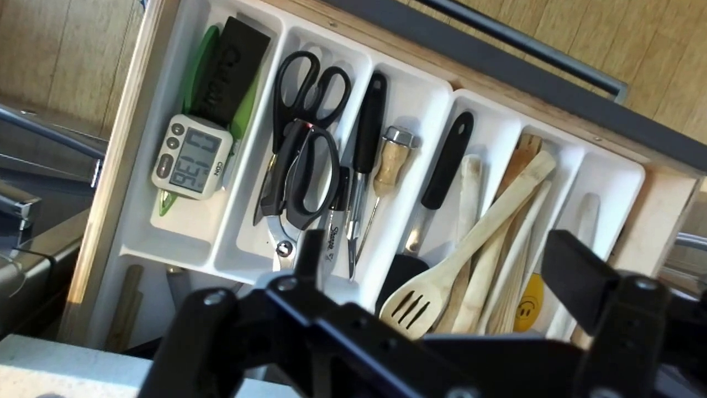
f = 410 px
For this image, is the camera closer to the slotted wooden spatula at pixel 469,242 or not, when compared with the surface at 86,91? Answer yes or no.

yes

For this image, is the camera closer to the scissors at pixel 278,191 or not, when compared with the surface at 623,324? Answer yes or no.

no

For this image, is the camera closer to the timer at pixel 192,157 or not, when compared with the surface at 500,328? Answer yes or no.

yes

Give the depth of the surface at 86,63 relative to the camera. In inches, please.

43.9 in

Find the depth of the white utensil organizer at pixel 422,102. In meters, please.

0.471 m

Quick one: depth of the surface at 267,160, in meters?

0.461 m

